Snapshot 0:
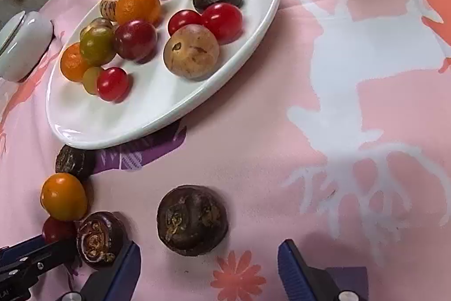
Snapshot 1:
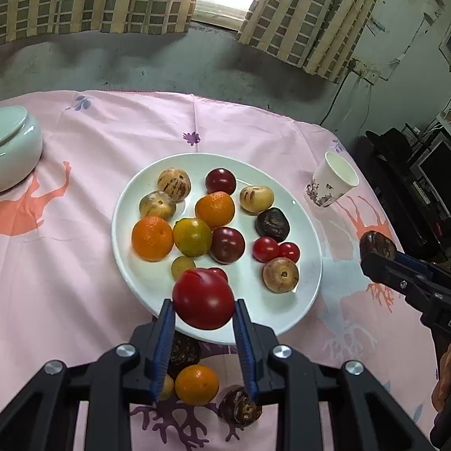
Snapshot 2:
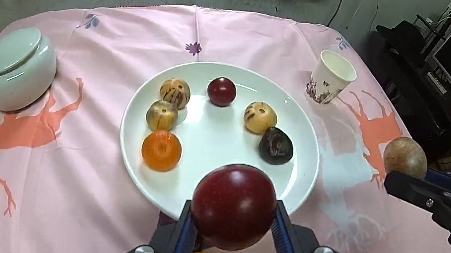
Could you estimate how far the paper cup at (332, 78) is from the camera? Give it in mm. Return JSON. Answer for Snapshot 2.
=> {"estimate_mm": 364}
